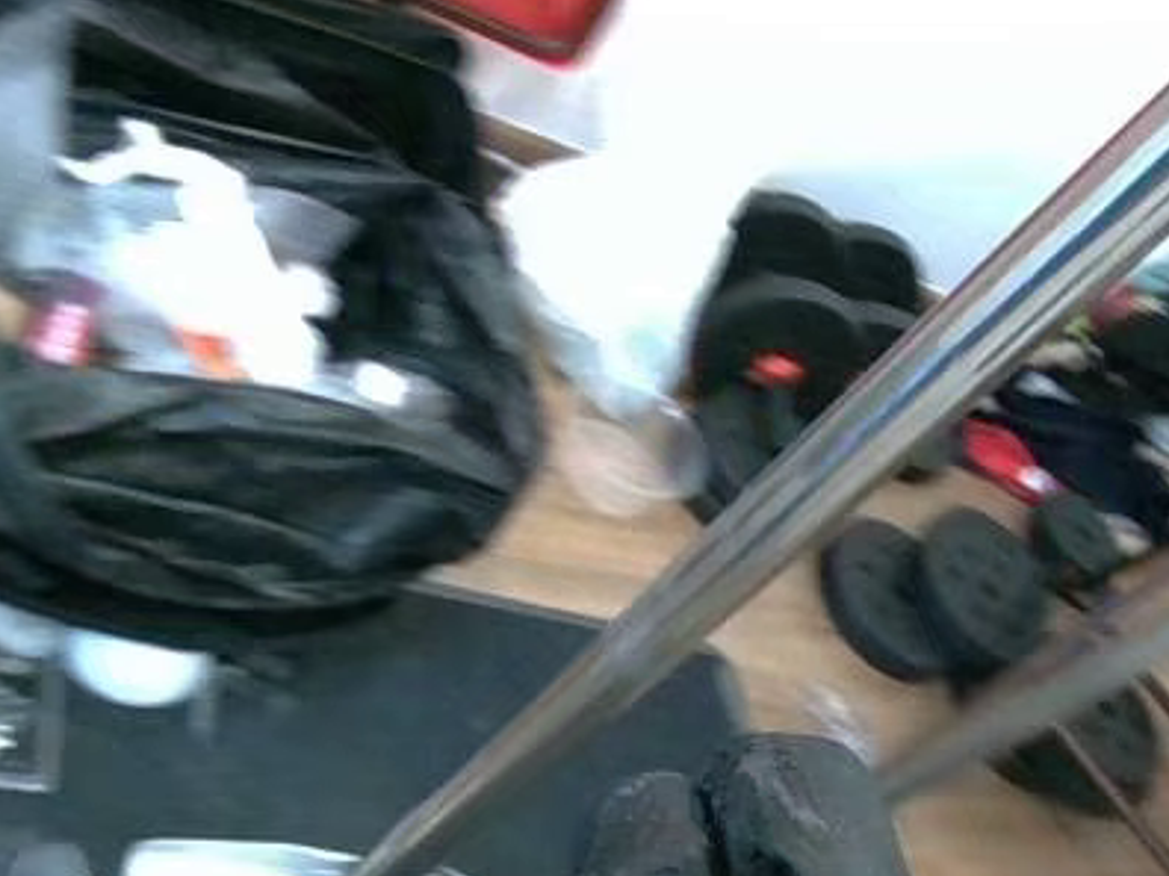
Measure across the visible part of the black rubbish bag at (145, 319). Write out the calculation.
Actual size ≈ 42.7 cm
Edges: (109, 626), (182, 8)
Size in pixels = √((182 - 109)² + (626 - 8)²) = 622 px
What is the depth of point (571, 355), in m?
1.21
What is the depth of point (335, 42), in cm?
86.2
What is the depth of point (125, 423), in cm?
68.8
